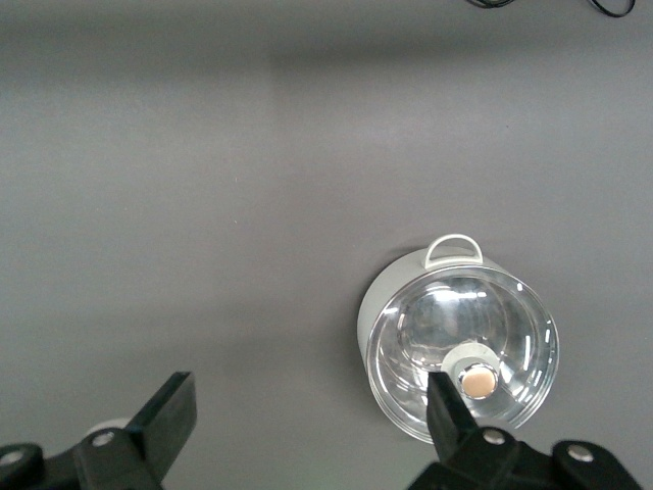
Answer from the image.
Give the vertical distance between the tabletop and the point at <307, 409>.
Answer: roughly 0.0 cm
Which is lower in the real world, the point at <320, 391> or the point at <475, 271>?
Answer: the point at <320, 391>
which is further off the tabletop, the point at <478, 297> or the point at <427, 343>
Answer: the point at <478, 297>
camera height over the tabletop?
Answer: roughly 59.2 cm
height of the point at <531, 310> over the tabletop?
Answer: roughly 11.2 cm
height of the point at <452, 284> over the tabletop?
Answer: roughly 5.2 cm
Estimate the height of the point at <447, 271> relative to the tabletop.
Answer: roughly 12.5 cm
